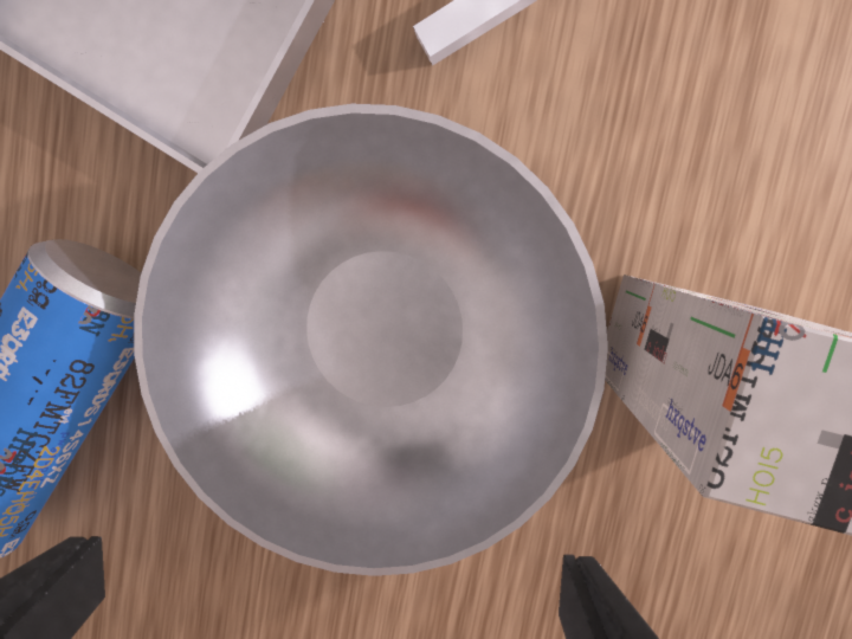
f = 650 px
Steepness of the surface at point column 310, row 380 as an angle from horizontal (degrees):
7°
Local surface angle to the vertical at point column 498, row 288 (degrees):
58°
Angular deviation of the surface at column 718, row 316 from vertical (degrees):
0°
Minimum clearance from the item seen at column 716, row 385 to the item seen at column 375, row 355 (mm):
7 mm
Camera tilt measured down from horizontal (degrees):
81°
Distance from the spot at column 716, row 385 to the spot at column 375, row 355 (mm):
155 mm
